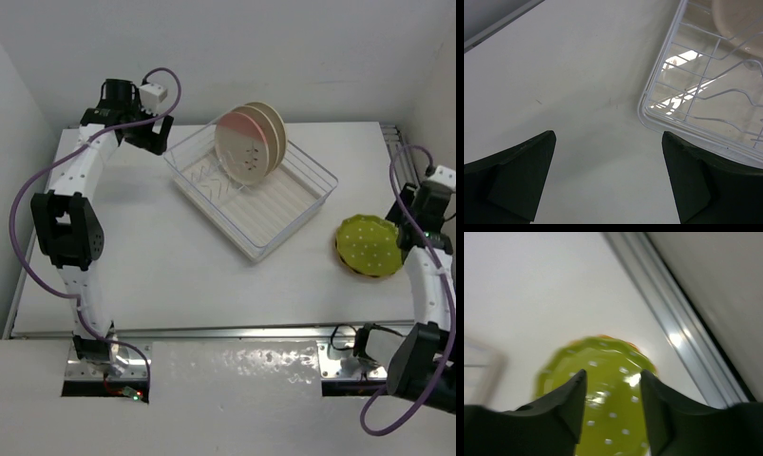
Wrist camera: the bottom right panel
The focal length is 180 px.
- Along the approach direction, how far must the gripper still advance to reach the metal rail at x=683, y=339, in mm? Use a full sentence.
- Counting only the direction the gripper points, the metal rail at x=683, y=339 is ahead of the jaw tips by 134 mm.
- Work out how far the gripper fingertips are from the green plate at x=610, y=418. Use mm. Use a full sentence.
- Distance from the claw tips to the green plate at x=610, y=418 is estimated at 148 mm.
- Please report the left/right offset of the metal rail at x=683, y=339 from the gripper. Use mm. Use a full sentence.
- The arm's lateral step to align the jaws with the metal rail at x=683, y=339 is 119 mm right.
